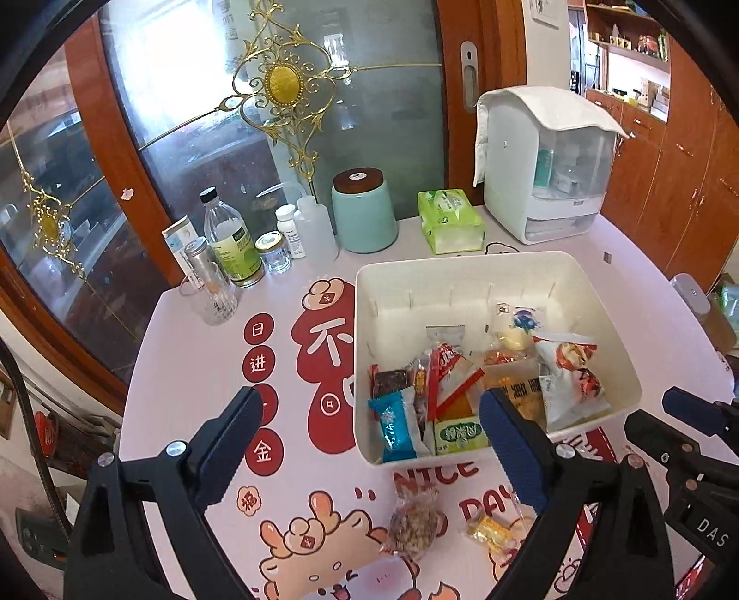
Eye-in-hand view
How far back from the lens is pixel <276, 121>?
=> about 39 cm
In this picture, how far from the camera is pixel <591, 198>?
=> about 38 cm
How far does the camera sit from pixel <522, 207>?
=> about 41 cm
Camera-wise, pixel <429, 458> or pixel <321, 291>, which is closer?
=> pixel <429, 458>
